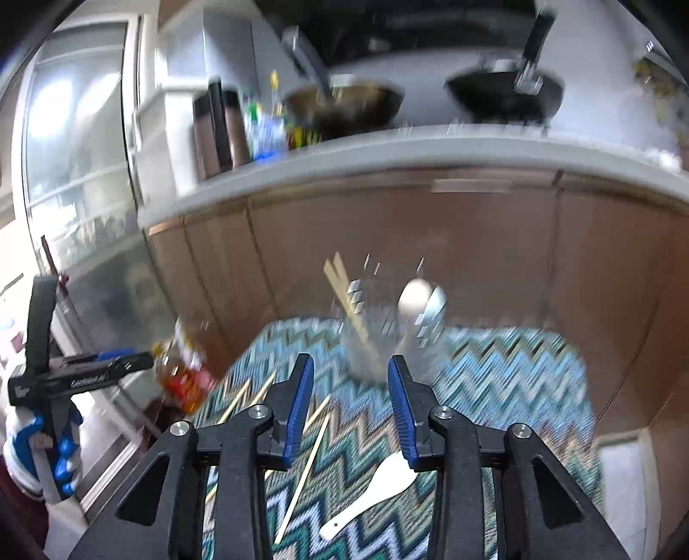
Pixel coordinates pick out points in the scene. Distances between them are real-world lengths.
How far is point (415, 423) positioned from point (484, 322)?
42.1 cm

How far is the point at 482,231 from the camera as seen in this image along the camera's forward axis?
365 millimetres

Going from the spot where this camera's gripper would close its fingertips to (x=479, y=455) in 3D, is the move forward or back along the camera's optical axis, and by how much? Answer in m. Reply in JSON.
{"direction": "back", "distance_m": 0.072}

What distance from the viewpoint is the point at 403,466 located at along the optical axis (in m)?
0.245

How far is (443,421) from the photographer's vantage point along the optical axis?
73 mm

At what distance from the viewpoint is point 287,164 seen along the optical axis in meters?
0.415

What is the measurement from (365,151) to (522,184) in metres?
0.242

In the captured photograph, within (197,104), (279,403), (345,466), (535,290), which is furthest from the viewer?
(197,104)

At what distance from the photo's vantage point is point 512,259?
0.366 metres

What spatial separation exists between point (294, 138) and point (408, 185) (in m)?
0.580

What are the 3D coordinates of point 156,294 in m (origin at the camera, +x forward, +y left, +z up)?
(0.946, 0.858, -0.004)

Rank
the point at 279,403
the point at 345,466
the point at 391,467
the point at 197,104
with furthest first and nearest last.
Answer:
the point at 197,104, the point at 345,466, the point at 391,467, the point at 279,403

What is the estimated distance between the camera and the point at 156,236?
0.684m

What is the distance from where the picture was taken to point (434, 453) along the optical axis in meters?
0.064

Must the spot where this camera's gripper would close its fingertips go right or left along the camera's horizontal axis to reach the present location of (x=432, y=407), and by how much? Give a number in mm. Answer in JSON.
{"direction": "right", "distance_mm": 26}

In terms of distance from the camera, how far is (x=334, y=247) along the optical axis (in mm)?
474

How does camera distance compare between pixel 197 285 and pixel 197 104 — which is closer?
pixel 197 104

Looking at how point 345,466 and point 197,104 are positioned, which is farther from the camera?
point 197,104

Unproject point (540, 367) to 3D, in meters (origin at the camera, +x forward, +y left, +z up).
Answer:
(0.315, -0.288, -0.112)

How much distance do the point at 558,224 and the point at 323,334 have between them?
470 millimetres

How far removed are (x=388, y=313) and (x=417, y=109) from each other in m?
0.799

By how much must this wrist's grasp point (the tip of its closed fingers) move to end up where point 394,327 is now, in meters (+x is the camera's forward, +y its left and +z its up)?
(0.201, -0.054, -0.007)

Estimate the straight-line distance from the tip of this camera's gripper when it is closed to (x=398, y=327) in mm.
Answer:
207

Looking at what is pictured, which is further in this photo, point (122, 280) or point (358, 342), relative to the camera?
point (122, 280)

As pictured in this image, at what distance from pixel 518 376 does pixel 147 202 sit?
103.3 cm

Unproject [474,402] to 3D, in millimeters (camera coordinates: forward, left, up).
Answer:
(311, -168, -148)

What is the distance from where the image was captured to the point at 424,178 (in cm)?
35.6
